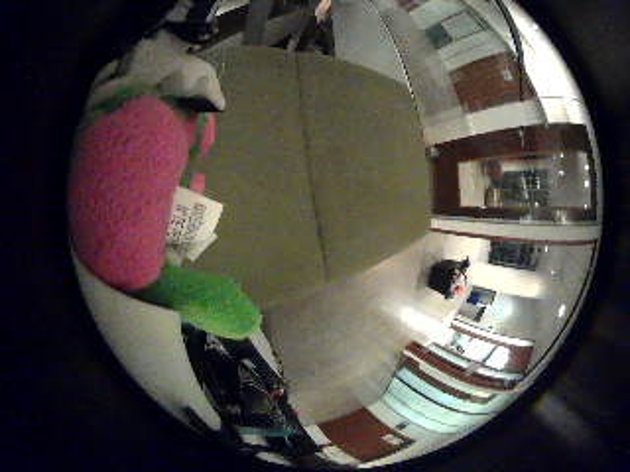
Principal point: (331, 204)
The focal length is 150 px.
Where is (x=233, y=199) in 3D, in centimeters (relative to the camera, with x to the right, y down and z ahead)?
(-21.2, -0.4, 27.7)

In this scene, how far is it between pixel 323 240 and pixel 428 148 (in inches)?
65.47

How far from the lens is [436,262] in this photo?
5.054ft

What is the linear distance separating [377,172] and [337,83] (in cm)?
31.3

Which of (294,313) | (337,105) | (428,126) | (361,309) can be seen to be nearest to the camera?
(337,105)

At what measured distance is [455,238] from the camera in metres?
1.766

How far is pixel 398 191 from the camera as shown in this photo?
508mm

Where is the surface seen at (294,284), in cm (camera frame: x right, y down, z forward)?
(-10.0, 21.3, 34.2)

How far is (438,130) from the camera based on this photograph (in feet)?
4.242

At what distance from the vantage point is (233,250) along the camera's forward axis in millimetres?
276

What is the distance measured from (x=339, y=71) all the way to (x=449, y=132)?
4.804ft

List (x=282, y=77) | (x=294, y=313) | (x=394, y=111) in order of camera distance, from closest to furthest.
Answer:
(x=282, y=77), (x=394, y=111), (x=294, y=313)

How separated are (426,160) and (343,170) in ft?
1.538

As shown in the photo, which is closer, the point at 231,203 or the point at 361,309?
the point at 231,203

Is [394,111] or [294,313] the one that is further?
[294,313]

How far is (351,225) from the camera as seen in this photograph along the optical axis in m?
0.415

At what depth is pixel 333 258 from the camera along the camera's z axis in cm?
39.2

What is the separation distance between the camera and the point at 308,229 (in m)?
0.357

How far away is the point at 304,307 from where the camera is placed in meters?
0.815

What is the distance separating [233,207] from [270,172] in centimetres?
11.3

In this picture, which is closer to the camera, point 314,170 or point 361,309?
point 314,170

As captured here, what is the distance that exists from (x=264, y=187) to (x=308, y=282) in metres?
0.265

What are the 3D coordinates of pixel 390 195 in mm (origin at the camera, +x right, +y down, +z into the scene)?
(199, -20, 487)
